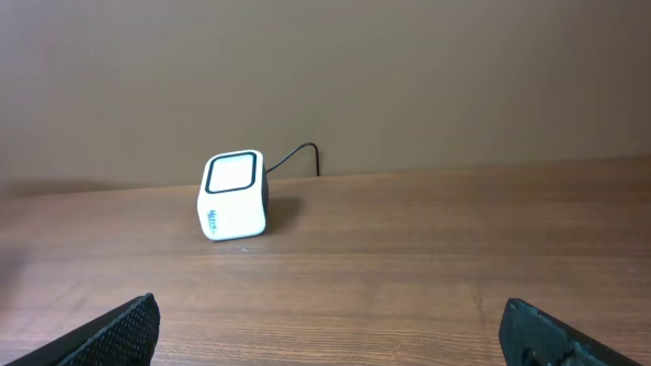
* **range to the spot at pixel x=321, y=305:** 355 mm
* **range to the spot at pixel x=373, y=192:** 561 mm
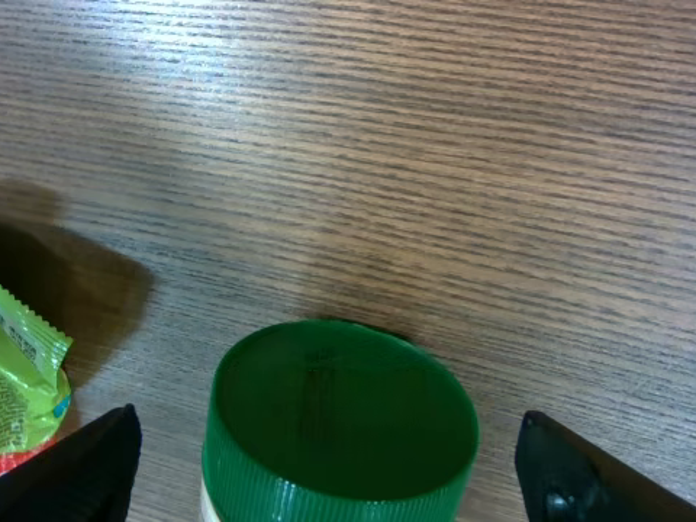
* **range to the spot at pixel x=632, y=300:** 129 mm
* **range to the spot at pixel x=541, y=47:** 113 mm
